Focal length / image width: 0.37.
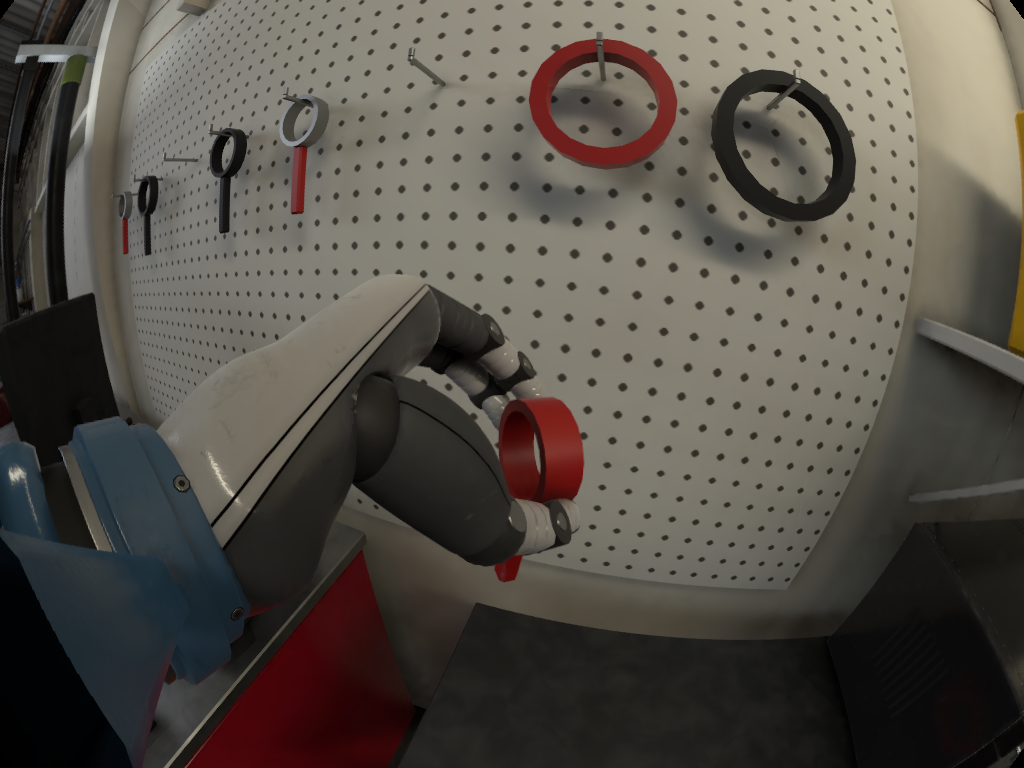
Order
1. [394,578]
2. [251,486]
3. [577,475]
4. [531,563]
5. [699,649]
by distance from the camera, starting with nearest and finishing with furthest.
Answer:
1. [251,486]
2. [577,475]
3. [699,649]
4. [531,563]
5. [394,578]

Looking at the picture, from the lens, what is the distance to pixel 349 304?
117mm

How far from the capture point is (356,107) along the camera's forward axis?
406 millimetres

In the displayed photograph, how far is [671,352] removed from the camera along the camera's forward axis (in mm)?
421

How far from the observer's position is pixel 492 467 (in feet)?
0.397

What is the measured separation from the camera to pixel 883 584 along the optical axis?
0.312 metres

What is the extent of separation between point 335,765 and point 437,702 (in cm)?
58.6

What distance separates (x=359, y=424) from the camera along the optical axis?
9.4cm

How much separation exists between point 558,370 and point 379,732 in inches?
45.12

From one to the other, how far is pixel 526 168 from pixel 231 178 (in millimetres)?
566

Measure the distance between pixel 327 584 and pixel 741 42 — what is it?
0.986 meters

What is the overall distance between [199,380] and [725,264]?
41.97 inches

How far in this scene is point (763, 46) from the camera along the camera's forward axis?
25.1 centimetres

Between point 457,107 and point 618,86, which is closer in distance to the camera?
point 618,86

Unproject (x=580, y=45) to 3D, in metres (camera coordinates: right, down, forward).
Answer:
(0.070, -0.346, 0.273)

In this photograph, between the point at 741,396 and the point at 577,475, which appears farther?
the point at 741,396

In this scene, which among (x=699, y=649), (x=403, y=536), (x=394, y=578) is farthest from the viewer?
(x=394, y=578)

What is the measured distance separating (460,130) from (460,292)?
0.689ft

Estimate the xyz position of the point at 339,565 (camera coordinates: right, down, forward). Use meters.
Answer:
(-0.300, 0.316, 0.560)

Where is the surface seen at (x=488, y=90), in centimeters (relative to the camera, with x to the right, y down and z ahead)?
(-2.9, -35.7, 36.4)

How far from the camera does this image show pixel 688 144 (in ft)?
1.092

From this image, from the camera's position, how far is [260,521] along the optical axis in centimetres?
6.1

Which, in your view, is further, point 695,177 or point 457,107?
point 457,107
